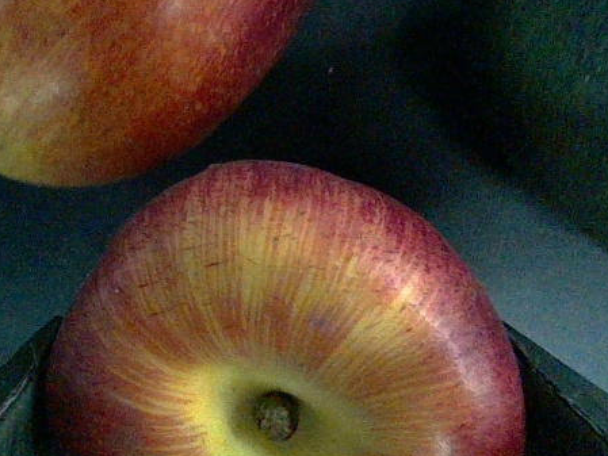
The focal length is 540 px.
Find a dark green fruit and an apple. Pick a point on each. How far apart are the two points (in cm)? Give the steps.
Dark green fruit: pixel (593, 65), depth ~ 7.8 cm
Apple: pixel (280, 334), depth ~ 7.0 cm
Offset in the image plane ~ 6.0 cm
Depth offset = 7.8 - 7.0 = 0.8 cm
Distance = sqrt(offset in the image plane**2 + depth offset**2) = sqrt(6.0**2 + 0.8**2) = 6.1 cm
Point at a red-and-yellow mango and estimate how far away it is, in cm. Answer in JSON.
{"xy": [138, 22], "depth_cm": 8.2}
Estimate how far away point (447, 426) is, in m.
0.07
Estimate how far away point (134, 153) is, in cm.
9.7
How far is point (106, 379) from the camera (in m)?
0.07
